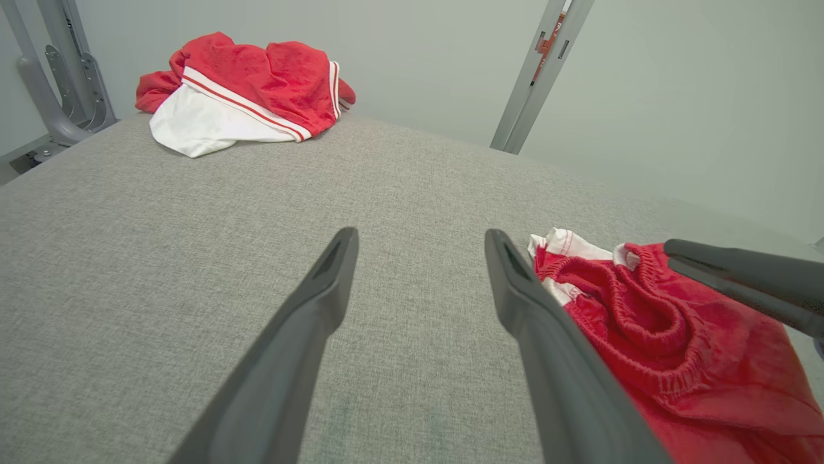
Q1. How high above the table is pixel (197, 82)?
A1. Approximately 0.9 in

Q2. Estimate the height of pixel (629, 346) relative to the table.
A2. Approximately 1.1 in

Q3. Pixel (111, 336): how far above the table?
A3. Approximately 0.0 in

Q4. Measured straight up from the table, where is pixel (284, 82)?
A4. Approximately 1.2 in

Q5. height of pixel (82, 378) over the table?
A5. Approximately 0.0 in

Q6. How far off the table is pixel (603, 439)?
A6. Approximately 5.1 in

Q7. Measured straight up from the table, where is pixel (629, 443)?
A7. Approximately 5.1 in

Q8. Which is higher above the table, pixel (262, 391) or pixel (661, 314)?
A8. Pixel (262, 391)

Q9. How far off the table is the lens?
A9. Approximately 7.2 in

